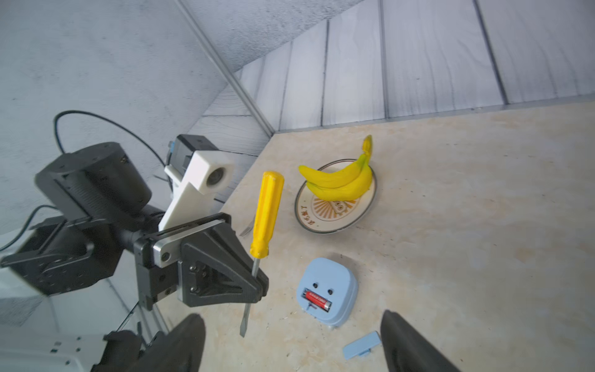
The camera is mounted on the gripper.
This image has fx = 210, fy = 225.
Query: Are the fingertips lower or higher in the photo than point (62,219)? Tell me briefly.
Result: In the photo, the fingertips appear lower than point (62,219).
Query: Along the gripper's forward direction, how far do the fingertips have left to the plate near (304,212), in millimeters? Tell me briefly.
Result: The plate: 361 millimeters.
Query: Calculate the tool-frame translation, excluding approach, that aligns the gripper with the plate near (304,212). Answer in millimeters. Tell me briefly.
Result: You'd move 21 millimeters right and 162 millimeters down.
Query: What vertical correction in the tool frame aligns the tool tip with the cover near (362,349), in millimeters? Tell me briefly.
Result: Should be 229 millimeters down.
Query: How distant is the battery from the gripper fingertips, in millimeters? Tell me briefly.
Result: Close to 265 millimeters.
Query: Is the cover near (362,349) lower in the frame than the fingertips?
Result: Yes.
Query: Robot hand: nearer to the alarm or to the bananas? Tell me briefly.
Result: Nearer: the alarm
